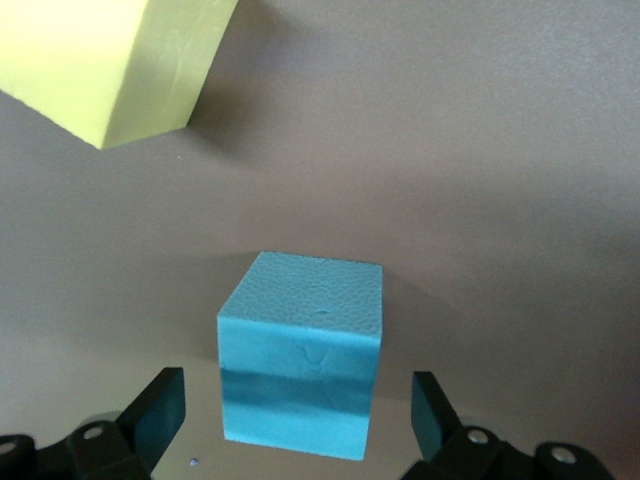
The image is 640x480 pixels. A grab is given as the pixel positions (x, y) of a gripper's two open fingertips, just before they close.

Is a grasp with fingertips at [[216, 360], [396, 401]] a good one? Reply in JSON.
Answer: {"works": true}

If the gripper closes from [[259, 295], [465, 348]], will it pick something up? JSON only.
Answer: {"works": false, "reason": "finger_hits_object"}

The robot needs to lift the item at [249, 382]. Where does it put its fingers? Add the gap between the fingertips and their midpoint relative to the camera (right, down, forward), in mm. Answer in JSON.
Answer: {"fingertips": [[232, 272], [375, 409]], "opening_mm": 90, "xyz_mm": [-6, 44, 167]}

